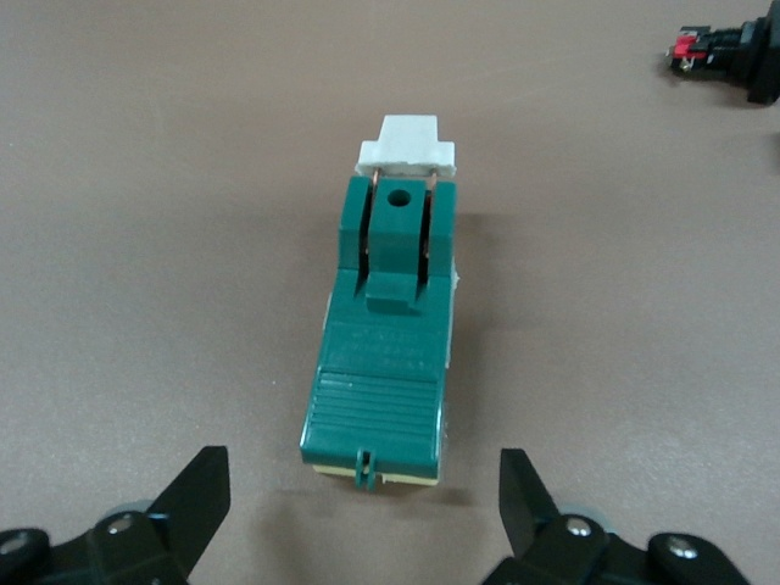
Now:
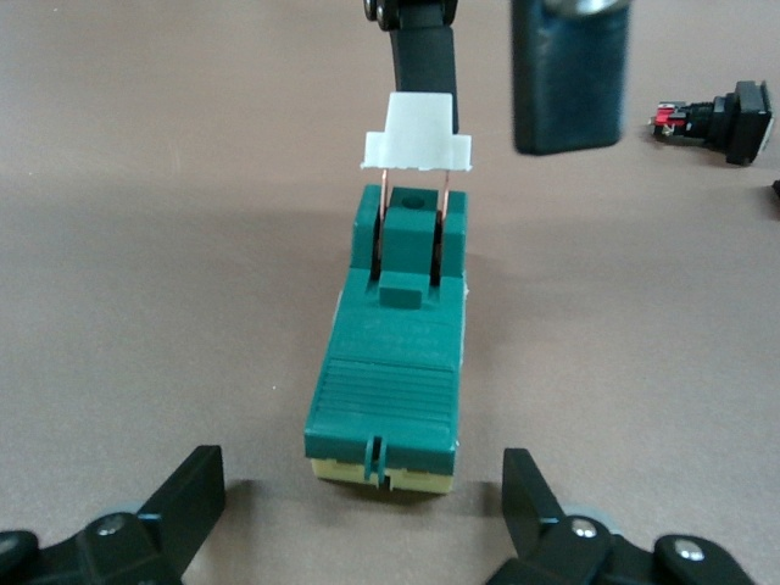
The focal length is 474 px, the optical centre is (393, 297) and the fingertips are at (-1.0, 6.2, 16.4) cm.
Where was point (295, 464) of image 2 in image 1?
[296, 458]
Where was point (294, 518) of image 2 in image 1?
[296, 508]
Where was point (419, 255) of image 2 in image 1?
[407, 255]
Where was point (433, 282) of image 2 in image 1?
[420, 281]
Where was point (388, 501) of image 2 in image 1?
[382, 493]
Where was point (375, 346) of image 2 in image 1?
[364, 357]
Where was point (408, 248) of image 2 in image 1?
[395, 248]
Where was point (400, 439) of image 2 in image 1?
[387, 453]
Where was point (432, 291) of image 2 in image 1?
[419, 293]
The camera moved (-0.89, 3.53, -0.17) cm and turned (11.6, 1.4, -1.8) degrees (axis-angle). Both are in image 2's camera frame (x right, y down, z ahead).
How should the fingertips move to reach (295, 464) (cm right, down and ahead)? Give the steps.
Match in image 1: (296, 458)
Lens distortion: small
With the camera's turn undone = (296, 458) rotated by (-11.6, -1.4, 1.8) degrees = (267, 572)
Parallax in y = 572 − 464 = 108 px
Pixels from centre = 572 − 297 = 275 px
Depth = (focal length × move down − pixels from centre × move ahead) ÷ parallax = (474 × 3.53 − 275 × (-0.17)) ÷ 108 = (1673.22 − (-46.75)) ÷ 108 = 1719.97 ÷ 108 = 15.9 cm
Right of the camera = (x − centre x) × depth ÷ focal length = (295 − 393) × 15.9 ÷ 474 = -3.3 cm
Down from the camera = (y − centre y) × depth ÷ focal length = (464 − 297) × 15.9 ÷ 474 = 5.6 cm
From the fingertips = (right, down, depth) − fingertips = (-3.3, 5.6, 15.9) − (-1.0, 6.2, 16.4) = (-2.3, -0.6, -0.5) cm
Would the fingertips close on that exact spot? maybe
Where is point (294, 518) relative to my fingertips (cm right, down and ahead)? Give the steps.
Match in image 1: (296, 508)
Lens distortion: small
With the camera's turn undone = (296, 508) rotated by (-11.6, -1.4, 1.8) degrees = (262, 634)
Parallax in y = 634 − 518 = 116 px
Pixels from centre = 634 − 297 = 337 px
Depth = (focal length × move down − pixels from centre × move ahead) ÷ parallax = (474 × 3.53 − 337 × (-0.17)) ÷ 116 = (1673.22 − (-57.29)) ÷ 116 = 1730.51 ÷ 116 = 14.9 cm
Right of the camera = (x − centre x) × depth ÷ focal length = (294 − 393) × 14.9 ÷ 474 = -3.1 cm
Down from the camera = (y − centre y) × depth ÷ focal length = (518 − 297) × 14.9 ÷ 474 = 6.9 cm
From the fingertips = (right, down, depth) − fingertips = (-3.1, 6.9, 14.9) − (-1.0, 6.2, 16.4) = (-2.1, 0.7, -1.5) cm
Would the fingertips close on that exact spot? maybe
